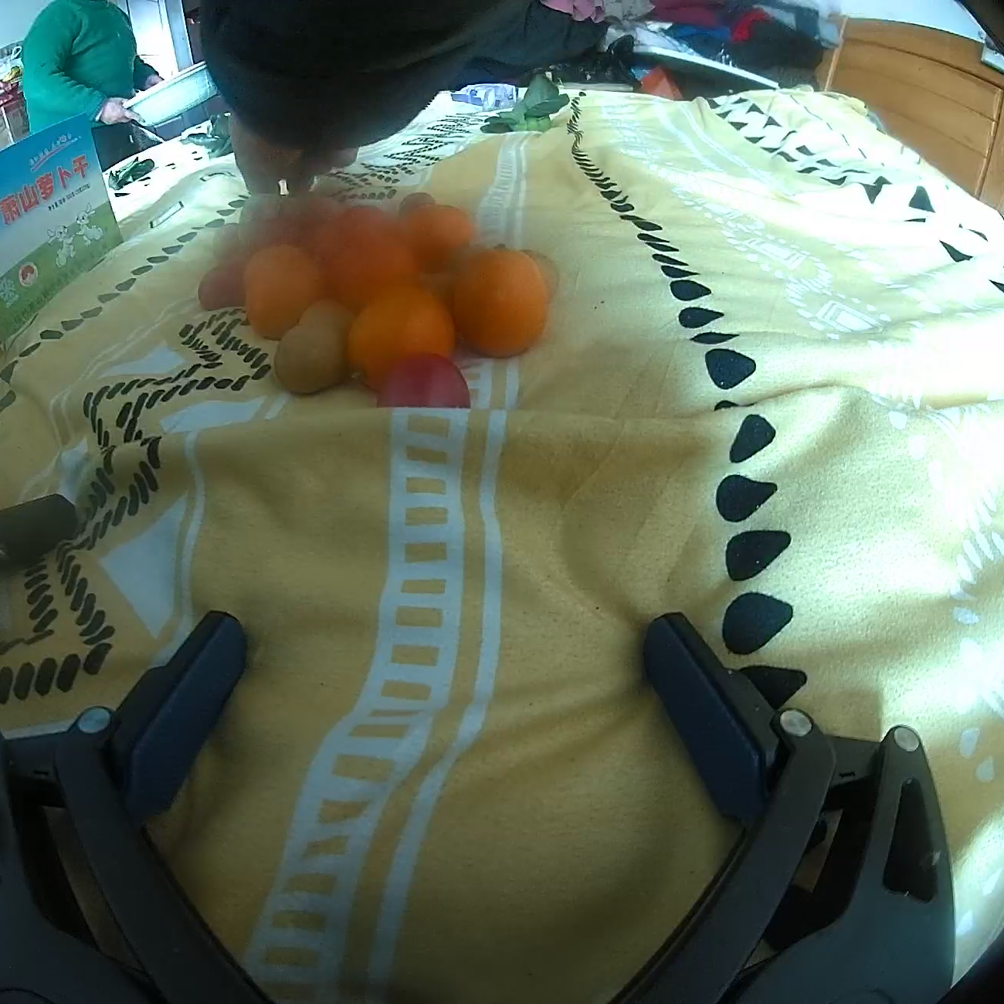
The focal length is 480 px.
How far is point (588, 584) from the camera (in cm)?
10.9
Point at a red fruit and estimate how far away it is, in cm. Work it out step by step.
Pixel: (419, 381)
Endpoints: (384, 380), (465, 380)
Size in the image = 465 − 384 = 81 px
True size ≈ 2.4 cm
Distance = focal length × true size / size in the image = 480 × 2.4 / 81 = 14.2 cm
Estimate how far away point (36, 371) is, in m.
0.177
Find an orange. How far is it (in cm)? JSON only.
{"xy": [402, 322], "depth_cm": 15.2}
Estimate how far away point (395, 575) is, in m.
0.109
